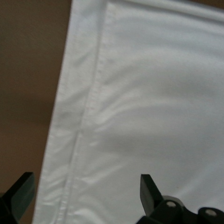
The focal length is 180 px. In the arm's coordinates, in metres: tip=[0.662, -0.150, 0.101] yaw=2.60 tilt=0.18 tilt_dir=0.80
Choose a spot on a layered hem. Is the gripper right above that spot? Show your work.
Layered hem: pixel (67, 123)
Where the gripper would land: (94, 138)
Gap right in the image ~ -0.039 m
Gap up in the image ~ 0.023 m
Image right, in the arm's axes = (cos(yaw), sin(yaw)) = (cos(2.60), sin(2.60)) = (-0.857, 0.516)
Image up, in the arm's axes = (-sin(yaw), cos(yaw)) = (-0.516, -0.857)
Move = gap right * image right + gap up * image up = -0.039 * (-0.857, 0.516) + 0.023 * (-0.516, -0.857) = (0.022, -0.040) m
Goal = tip + move = (0.662, -0.150) + (0.022, -0.040) = (0.684, -0.190) m
Length of the move = sqrt(0.022**2 + (-0.040)**2) = 0.046 m
Lined up (within 0.02 m)? 0.046 >= 0.02, so no
